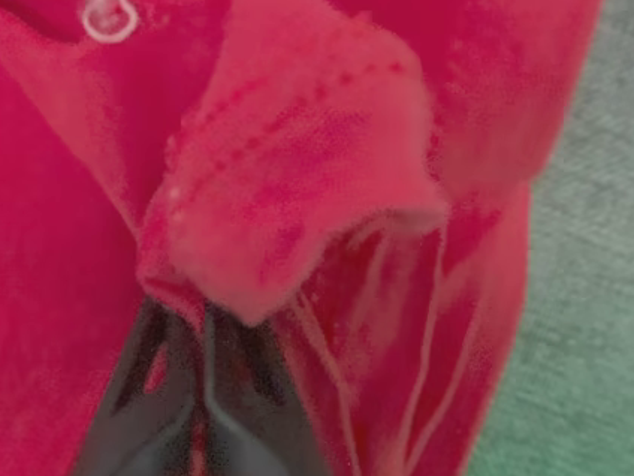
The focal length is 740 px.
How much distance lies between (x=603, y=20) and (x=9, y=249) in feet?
0.30

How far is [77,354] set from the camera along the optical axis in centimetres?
10.2

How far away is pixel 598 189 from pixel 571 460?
3.7 centimetres

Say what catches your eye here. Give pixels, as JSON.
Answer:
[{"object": "loose white thread", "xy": [109, 29]}, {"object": "red hem", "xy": [295, 180]}]

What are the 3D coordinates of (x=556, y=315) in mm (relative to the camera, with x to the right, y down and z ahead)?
(32, 10, 109)

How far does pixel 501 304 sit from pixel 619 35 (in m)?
0.04

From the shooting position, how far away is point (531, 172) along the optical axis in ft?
0.35

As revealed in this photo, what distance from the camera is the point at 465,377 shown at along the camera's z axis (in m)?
0.10

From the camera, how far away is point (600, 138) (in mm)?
110

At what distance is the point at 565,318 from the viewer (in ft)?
0.36

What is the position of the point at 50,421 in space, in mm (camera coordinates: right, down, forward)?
(-38, 26, 103)

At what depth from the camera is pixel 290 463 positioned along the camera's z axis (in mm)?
70

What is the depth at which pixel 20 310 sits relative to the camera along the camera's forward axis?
0.10 metres

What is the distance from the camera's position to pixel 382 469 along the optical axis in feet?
0.33
